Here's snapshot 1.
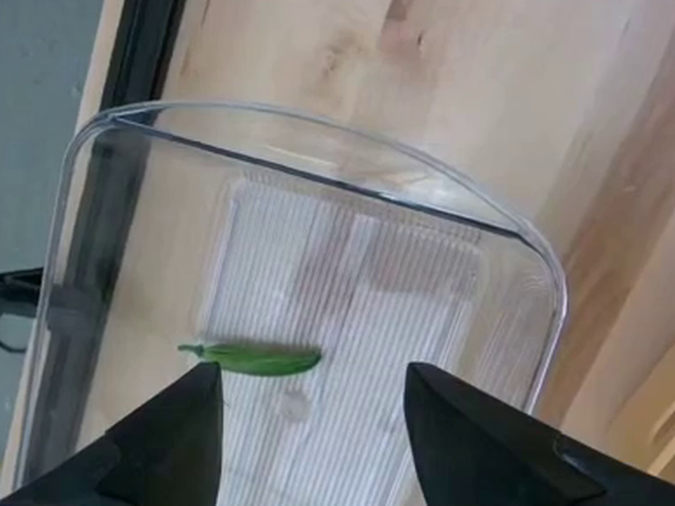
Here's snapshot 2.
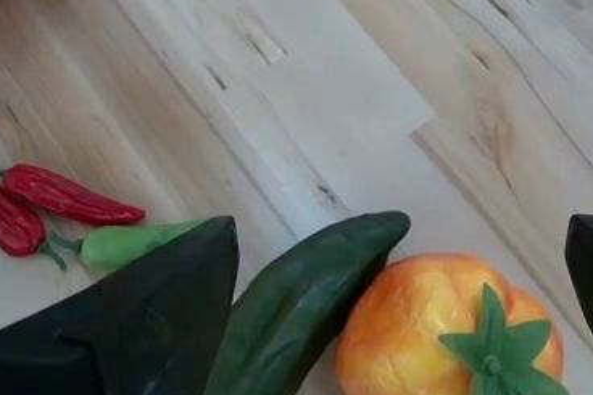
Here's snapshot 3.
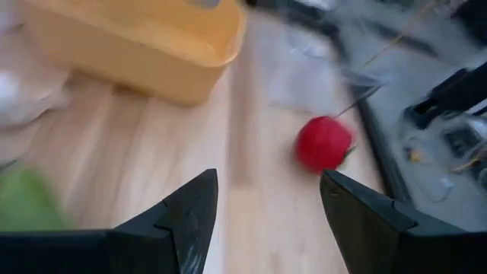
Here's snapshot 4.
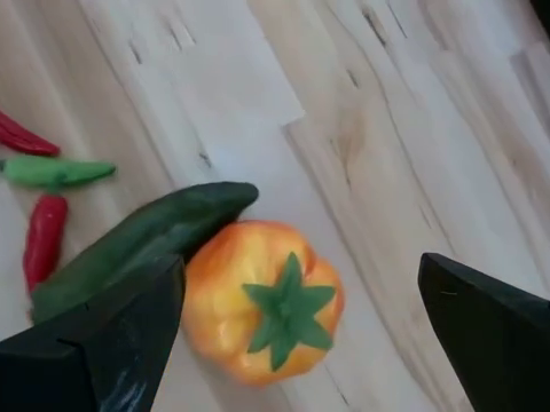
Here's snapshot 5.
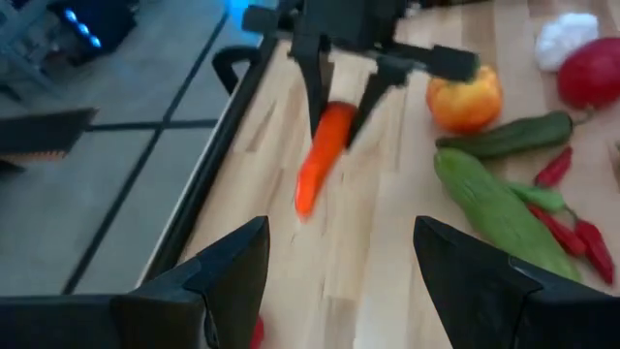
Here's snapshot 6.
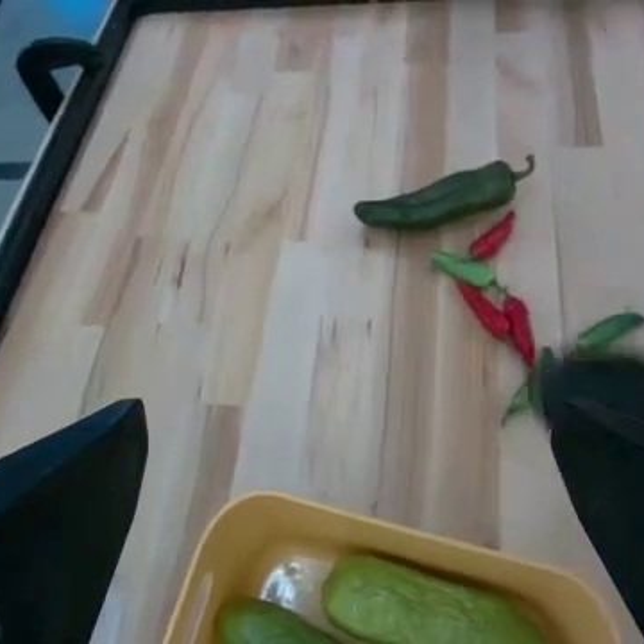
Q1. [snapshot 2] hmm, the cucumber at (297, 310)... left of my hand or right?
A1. left

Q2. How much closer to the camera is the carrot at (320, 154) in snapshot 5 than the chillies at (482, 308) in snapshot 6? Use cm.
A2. 18.4

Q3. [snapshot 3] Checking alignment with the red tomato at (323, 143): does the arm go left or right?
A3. right

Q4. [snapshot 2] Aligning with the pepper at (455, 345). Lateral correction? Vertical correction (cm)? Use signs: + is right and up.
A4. (2.0, -6.1)

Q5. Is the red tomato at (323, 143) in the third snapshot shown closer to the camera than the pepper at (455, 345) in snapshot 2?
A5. no

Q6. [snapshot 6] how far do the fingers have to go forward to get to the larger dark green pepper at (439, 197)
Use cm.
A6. 36.8

